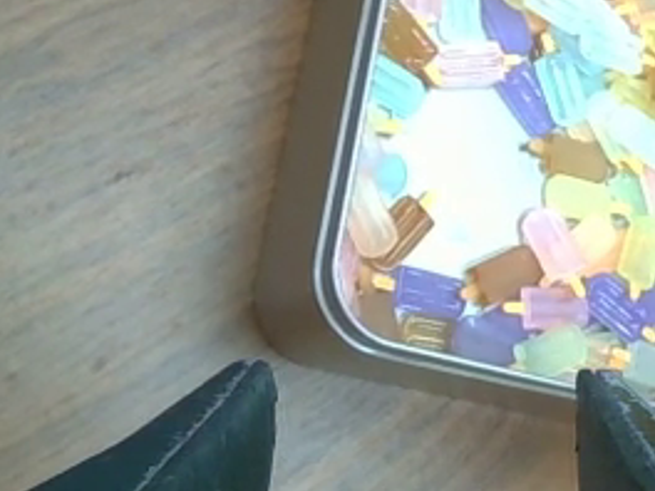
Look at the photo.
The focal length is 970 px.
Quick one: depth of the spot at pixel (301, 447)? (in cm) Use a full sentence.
The camera depth at the spot at pixel (301, 447) is 30 cm.
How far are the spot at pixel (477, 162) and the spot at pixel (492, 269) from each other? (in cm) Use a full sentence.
The estimated distance from the spot at pixel (492, 269) to the spot at pixel (477, 162) is 4 cm.
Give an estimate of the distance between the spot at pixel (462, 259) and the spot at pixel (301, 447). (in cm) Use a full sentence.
The spot at pixel (462, 259) and the spot at pixel (301, 447) are 8 cm apart.
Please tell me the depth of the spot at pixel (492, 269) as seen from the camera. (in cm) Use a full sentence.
Seen from the camera, the spot at pixel (492, 269) lies at a depth of 32 cm.
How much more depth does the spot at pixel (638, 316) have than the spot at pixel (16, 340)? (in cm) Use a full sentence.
The distance from the camera to the spot at pixel (638, 316) exceeds that to the spot at pixel (16, 340) by 7 cm.
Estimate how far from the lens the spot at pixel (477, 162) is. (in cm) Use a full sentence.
The spot at pixel (477, 162) is at a depth of 33 cm.
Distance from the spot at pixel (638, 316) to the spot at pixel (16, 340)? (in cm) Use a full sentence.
The Euclidean distance from the spot at pixel (16, 340) to the spot at pixel (638, 316) measures 20 cm.
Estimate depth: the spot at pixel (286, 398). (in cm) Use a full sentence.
Relative to the camera, the spot at pixel (286, 398) sits at a depth of 30 cm.
